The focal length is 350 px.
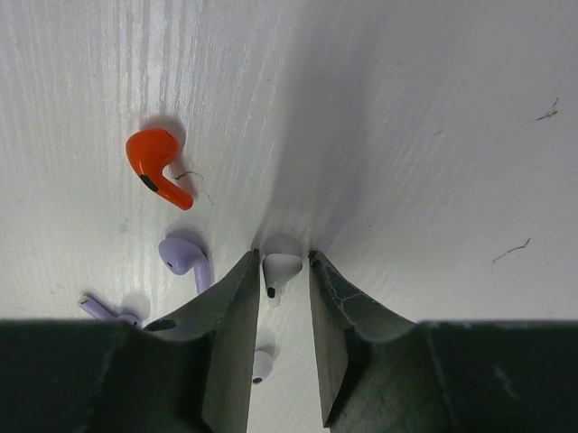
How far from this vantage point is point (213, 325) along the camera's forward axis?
73 millimetres

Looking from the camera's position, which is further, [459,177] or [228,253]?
[228,253]

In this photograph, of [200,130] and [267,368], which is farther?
[267,368]

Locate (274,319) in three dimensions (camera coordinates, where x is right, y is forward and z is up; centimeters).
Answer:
(-0.7, 17.3, -5.0)

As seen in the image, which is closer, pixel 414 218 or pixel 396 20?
pixel 396 20

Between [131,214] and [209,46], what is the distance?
7.2 cm

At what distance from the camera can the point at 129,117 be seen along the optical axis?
116 millimetres

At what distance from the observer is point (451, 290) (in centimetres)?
16.0

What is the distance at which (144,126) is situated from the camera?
11.8cm

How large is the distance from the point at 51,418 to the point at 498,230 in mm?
153

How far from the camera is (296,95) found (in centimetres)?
11.1

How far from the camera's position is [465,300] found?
0.537 feet

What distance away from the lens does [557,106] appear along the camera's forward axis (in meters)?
0.112

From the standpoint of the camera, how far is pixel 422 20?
99 millimetres

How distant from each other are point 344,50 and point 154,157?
0.222 ft

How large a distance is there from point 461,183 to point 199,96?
0.097 meters

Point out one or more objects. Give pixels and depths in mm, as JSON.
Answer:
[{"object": "red earbud", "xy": [155, 162], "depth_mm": 115}, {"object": "purple earbud", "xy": [185, 257], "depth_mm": 138}, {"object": "white earbud", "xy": [282, 263], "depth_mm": 142}]

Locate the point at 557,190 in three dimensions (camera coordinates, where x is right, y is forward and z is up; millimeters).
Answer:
(100, 129, 10)
